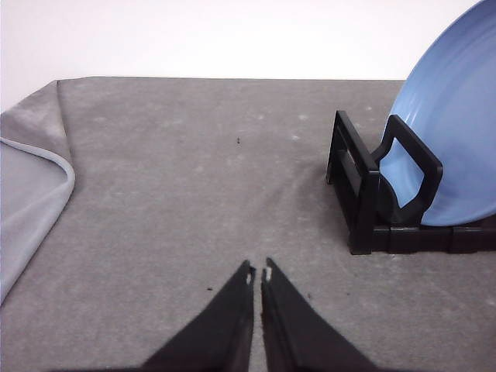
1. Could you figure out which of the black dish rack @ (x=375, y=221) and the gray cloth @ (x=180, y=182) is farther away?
The gray cloth
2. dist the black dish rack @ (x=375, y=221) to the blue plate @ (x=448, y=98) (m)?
0.157 meters
